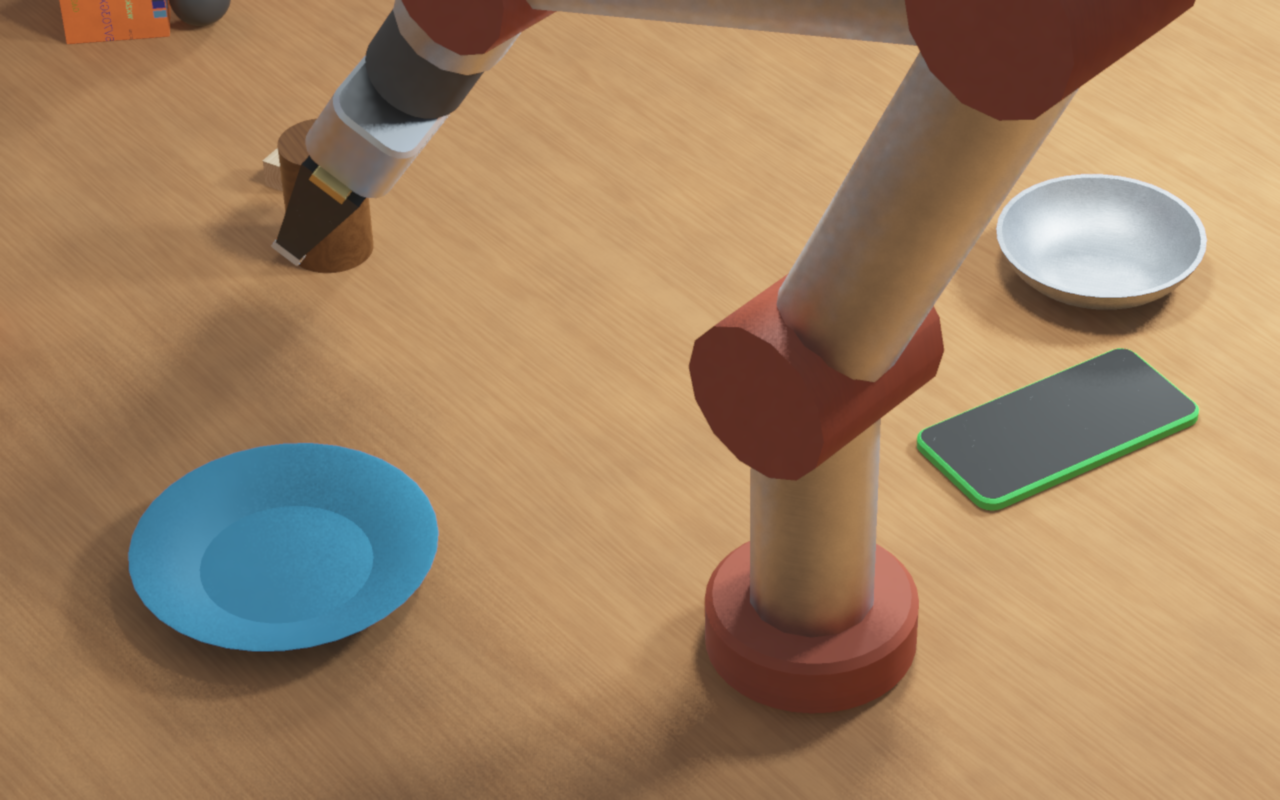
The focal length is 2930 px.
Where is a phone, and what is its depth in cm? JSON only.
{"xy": [1056, 428], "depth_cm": 163.3}
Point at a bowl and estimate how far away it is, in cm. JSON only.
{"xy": [1101, 240], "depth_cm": 177.6}
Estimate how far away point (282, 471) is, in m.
1.612
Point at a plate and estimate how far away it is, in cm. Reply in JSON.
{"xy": [283, 547], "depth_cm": 157.7}
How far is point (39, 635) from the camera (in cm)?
153.4
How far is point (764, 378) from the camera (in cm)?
135.7
